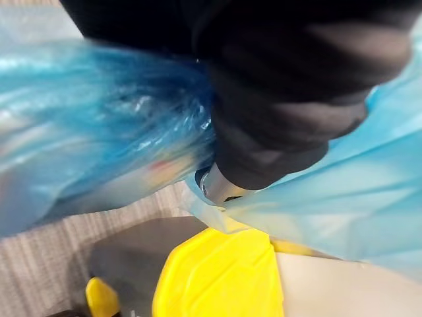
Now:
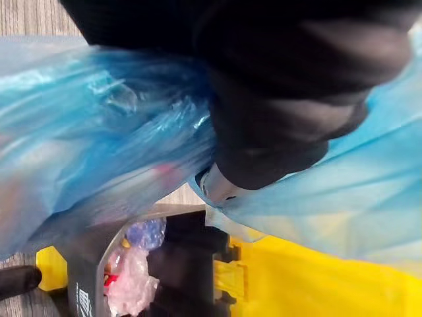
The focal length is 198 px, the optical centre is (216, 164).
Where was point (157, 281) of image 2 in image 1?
hidden
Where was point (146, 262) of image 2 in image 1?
hidden
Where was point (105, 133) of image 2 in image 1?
moved
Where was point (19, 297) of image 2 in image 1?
out of view
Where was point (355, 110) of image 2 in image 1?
on the gripper
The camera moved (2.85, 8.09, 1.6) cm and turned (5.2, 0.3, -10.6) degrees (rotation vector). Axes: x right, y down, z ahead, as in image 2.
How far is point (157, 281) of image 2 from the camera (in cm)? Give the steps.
Match in image 1: hidden, so can't triangulate
Estimated depth ≈ 55.2 cm
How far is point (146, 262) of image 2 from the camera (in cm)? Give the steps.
Match in image 1: hidden, so can't triangulate
Estimated depth ≈ 55.9 cm
